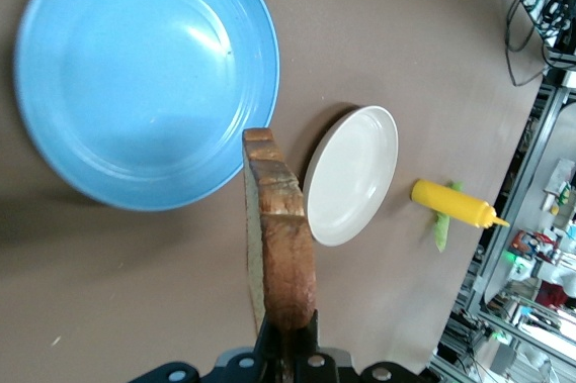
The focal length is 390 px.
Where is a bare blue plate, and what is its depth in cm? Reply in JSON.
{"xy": [140, 69], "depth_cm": 28.7}
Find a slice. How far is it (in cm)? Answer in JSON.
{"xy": [281, 240], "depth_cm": 13.1}
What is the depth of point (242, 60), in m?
0.348
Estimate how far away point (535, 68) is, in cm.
124.3
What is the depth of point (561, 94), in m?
2.014
